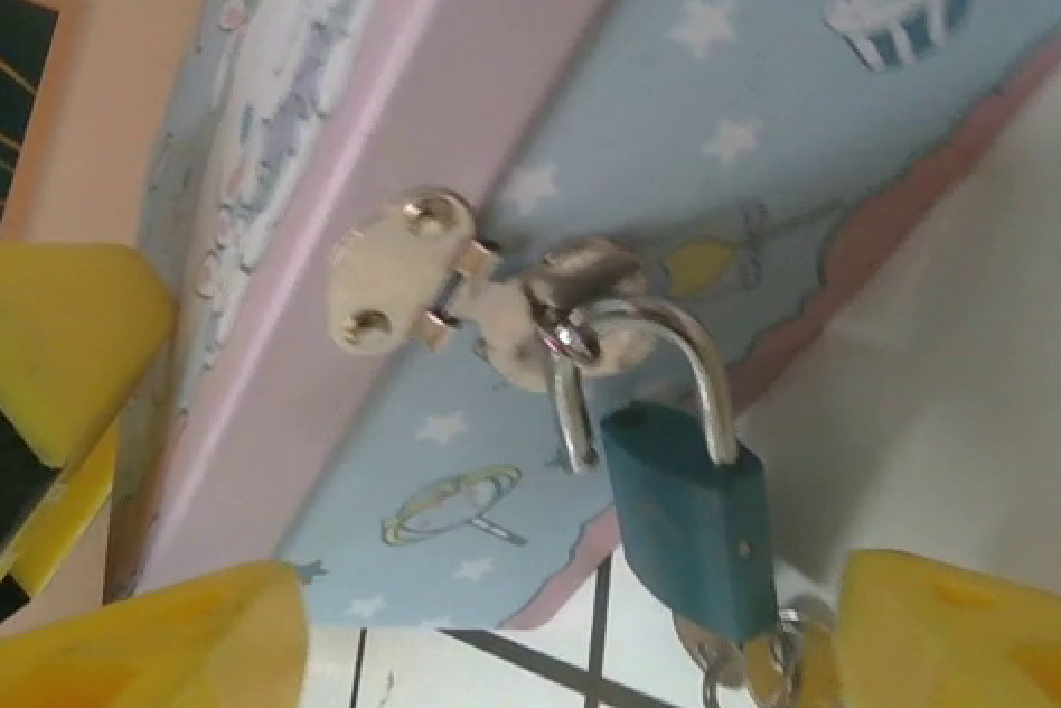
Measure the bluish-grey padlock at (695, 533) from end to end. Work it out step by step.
Physical size ~ 2.8 cm
Edge pixels: (675, 408), (712, 629)
Apparent size = sqrt((712 - 675)**2 + (629 - 408)**2) = 224 px
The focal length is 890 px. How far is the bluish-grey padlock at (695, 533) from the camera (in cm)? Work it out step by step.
Distance from the camera = focal length * physical size / apparent size = 890 * 2.8 / 224 = 11.1 cm
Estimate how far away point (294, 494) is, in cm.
11.7
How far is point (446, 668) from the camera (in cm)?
19.2
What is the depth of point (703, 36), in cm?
8.9
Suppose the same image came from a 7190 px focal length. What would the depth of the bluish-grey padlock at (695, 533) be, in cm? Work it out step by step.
Distance from the camera = focal length * physical size / apparent size = 7190 * 2.8 / 224 = 89.9 cm
